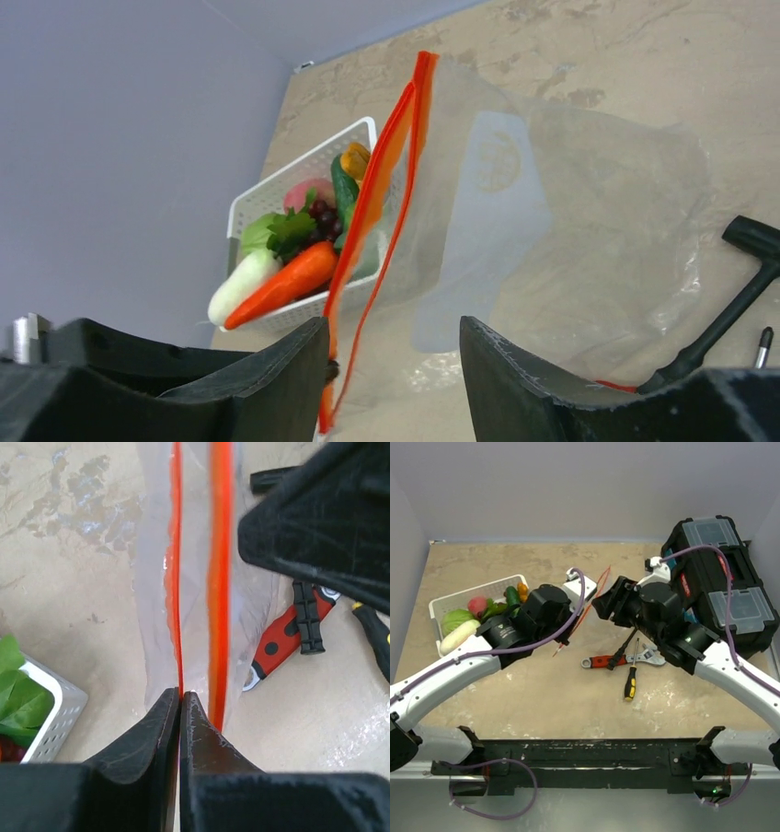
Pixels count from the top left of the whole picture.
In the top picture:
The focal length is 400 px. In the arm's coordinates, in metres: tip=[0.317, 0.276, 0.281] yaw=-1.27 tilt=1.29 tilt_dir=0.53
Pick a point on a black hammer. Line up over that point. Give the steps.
Black hammer: pixel (718, 323)
Spot straight below the gripper: (587, 378)
Gap right in the image: about 0.100 m
Gap up in the image: about 0.029 m
Image right, in the arm's axes = (cos(yaw), sin(yaw)) = (cos(-1.27), sin(-1.27)) = (0.296, -0.955)
Image up, in the arm's axes = (-sin(yaw), cos(yaw)) = (0.955, 0.296)
Move = gap right * image right + gap up * image up = 0.100 * (0.296, -0.955) + 0.029 * (0.955, 0.296) = (0.057, -0.087) m
Goal = tip + move = (0.317, 0.276) + (0.057, -0.087) = (0.374, 0.189) m
Length of the move = sqrt(0.057^2 + (-0.087)^2) = 0.104 m
Lined up before the move (within 0.02 m)? 0.104 >= 0.02, so no
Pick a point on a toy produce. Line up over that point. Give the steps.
Toy produce: pixel (295, 268)
Spot straight below the gripper: (587, 378)
Gap right in the image: about -0.267 m
Gap up in the image: about 0.134 m
Image right, in the arm's axes = (cos(yaw), sin(yaw)) = (cos(-1.27), sin(-1.27)) = (0.296, -0.955)
Image up, in the arm's axes = (-sin(yaw), cos(yaw)) = (0.955, 0.296)
Move = gap right * image right + gap up * image up = -0.267 * (0.296, -0.955) + 0.134 * (0.955, 0.296) = (0.049, 0.295) m
Goal = tip + move = (0.317, 0.276) + (0.049, 0.295) = (0.366, 0.571) m
Length of the move = sqrt(0.049^2 + 0.295^2) = 0.299 m
Lined up before the move (within 0.02 m)? 0.299 >= 0.02, so no
